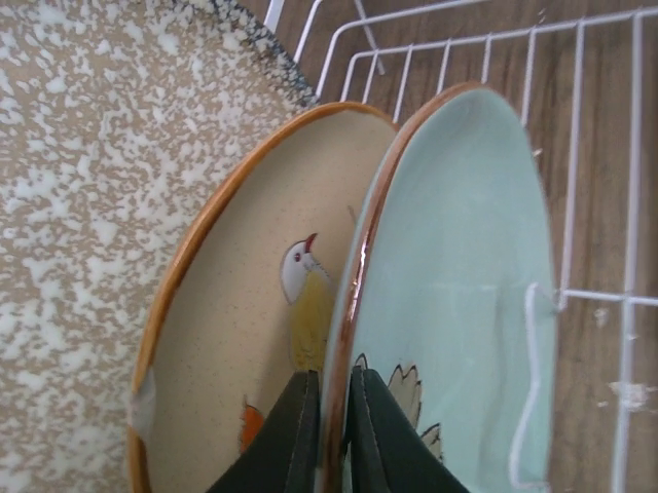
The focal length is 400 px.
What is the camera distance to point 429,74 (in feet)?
1.114

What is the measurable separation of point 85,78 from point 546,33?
1.044 feet

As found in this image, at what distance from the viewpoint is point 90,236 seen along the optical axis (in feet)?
0.493

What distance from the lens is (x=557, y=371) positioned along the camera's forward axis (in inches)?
8.94

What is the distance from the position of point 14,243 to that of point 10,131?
0.120ft

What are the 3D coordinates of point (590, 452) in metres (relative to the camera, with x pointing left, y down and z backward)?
(-0.134, 0.106, -0.208)

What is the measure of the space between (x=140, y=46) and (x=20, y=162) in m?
0.066

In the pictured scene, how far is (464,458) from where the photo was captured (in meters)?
0.186

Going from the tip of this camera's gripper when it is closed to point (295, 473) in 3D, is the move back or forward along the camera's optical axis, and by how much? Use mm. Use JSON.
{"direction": "back", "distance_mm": 39}

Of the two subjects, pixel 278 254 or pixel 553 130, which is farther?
pixel 553 130

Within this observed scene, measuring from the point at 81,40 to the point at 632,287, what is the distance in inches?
11.44

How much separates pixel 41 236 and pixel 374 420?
13.3cm

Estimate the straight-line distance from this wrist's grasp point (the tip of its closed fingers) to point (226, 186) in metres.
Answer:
0.059

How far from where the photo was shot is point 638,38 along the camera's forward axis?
0.274m

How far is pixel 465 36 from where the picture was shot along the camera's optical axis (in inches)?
13.34

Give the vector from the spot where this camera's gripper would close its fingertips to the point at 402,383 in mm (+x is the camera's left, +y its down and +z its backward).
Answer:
(-25, 14, -52)

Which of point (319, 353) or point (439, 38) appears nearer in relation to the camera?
point (319, 353)

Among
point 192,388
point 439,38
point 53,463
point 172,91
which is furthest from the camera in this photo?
point 439,38

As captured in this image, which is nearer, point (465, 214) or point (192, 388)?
point (192, 388)

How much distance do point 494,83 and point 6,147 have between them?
30.8 cm

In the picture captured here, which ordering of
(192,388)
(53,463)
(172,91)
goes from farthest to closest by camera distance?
(172,91), (53,463), (192,388)

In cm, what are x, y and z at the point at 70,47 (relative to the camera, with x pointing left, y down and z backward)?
(9.4, -7.2, -14.2)

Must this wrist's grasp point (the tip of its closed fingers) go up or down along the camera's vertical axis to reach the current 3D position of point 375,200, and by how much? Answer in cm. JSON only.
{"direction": "up", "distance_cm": 4.6}

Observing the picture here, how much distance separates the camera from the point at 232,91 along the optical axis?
20.0cm

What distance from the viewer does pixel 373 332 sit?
131mm

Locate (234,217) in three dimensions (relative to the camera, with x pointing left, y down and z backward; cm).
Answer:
(2.8, -0.9, -11.4)

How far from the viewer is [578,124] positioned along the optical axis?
0.272 m
